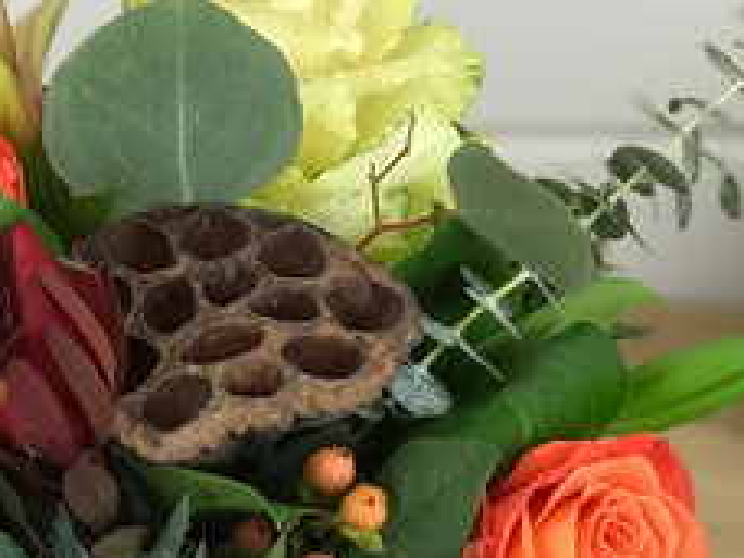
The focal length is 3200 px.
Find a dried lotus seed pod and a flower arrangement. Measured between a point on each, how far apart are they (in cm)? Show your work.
Dried lotus seed pod: at (246, 327), depth ≈ 68.5 cm
Flower arrangement: at (112, 540), depth ≈ 69.1 cm
Offset in the image plane ≈ 5.4 cm
Depth offset = 69.1 − 68.5 = 0.6 cm
Total distance = √(offset in the image plane² + depth offset²) = √(5.4² + 0.6²) = 5.4 cm
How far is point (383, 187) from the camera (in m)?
0.74
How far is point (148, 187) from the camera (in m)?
0.73
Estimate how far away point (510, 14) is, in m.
1.19
